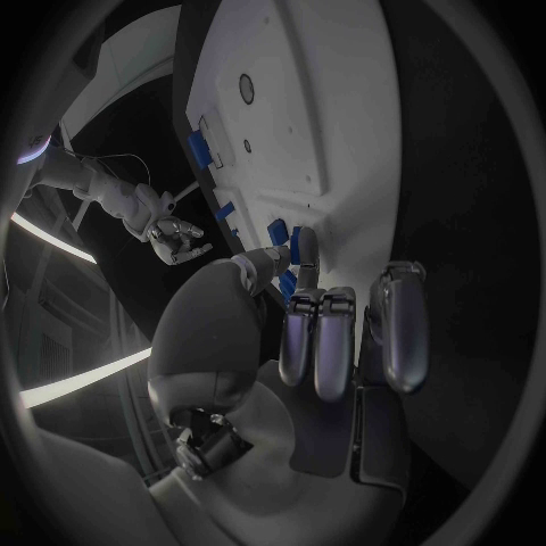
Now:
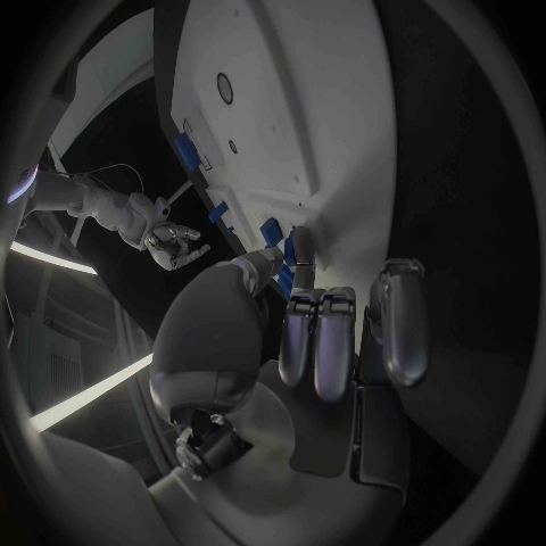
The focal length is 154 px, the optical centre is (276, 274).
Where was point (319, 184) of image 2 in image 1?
[328, 186]
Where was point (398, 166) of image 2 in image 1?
[403, 170]
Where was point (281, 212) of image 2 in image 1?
[289, 213]
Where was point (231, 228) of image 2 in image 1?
[235, 230]
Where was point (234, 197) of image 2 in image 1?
[242, 198]
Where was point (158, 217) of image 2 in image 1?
[163, 211]
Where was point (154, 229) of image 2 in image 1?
[157, 221]
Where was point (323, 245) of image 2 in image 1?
[329, 247]
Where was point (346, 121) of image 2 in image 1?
[358, 127]
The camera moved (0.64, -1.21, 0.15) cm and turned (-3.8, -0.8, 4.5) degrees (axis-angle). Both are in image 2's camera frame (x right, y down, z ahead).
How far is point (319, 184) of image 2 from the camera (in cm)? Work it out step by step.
In image 1: (328, 186)
Lens distortion: too large to triangulate
Depth ≈ 9.8 cm
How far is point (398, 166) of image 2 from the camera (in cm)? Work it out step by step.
In image 1: (403, 170)
Lens distortion: too large to triangulate
Depth ≈ 5.2 cm
